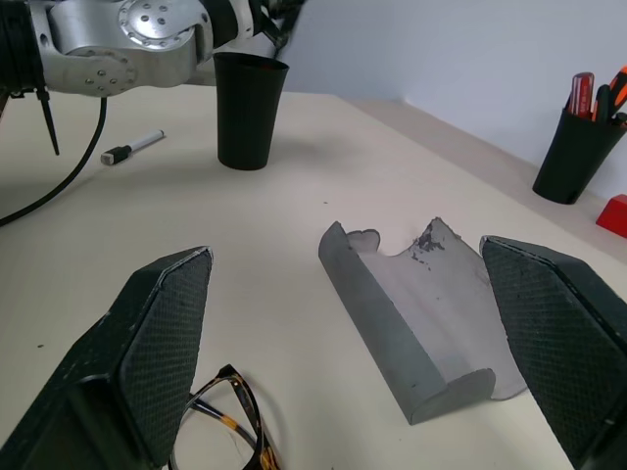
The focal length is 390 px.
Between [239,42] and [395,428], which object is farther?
[239,42]

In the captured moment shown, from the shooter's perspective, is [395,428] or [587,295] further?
[395,428]

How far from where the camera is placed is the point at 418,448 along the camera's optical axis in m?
0.199

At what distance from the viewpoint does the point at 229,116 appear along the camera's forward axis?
407 millimetres

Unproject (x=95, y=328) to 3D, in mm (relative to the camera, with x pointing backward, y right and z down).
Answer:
(-62, -35, 15)

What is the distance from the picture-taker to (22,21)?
9.80 inches

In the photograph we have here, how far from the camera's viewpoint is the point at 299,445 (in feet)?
0.628

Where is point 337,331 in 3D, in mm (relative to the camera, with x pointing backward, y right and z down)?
(-263, 18, 65)

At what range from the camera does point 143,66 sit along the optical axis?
11.58 inches

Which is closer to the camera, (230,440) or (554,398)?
(554,398)

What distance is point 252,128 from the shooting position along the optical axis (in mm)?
418

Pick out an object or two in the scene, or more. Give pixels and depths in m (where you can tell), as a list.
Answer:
- whole tapered matte black cup [250, 108]
- black cap [120, 154]: 0.407 m

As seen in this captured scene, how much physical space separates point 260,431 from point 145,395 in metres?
0.133

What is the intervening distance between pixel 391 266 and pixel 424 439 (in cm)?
15.6

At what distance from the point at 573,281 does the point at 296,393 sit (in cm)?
17.6

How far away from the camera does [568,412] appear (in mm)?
68

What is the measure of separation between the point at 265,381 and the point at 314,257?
0.133 meters

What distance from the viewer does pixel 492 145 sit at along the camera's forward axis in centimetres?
73.8
